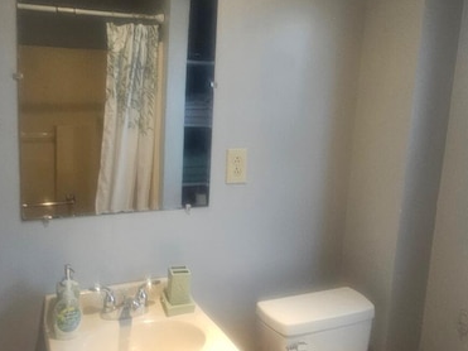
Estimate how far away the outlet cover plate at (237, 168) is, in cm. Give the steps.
Edge pixels: (237, 148), (236, 184)
Actual size ≈ 13.0 cm
Apparent size = √((237 − 236)² + (184 − 148)²) = 36 px
Focal length ≈ 430 px
Distance from the camera = focal length × actual size / apparent size = 430 × 13.0 / 36 = 155.3 cm
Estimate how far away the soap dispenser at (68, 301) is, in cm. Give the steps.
Edge pixels: (69, 266), (57, 337)
Actual size ≈ 20.2 cm
Apparent size = √((69 − 57)² + (337 − 266)²) = 72 px
Distance from the camera = focal length × actual size / apparent size = 430 × 20.2 / 72 = 120.6 cm
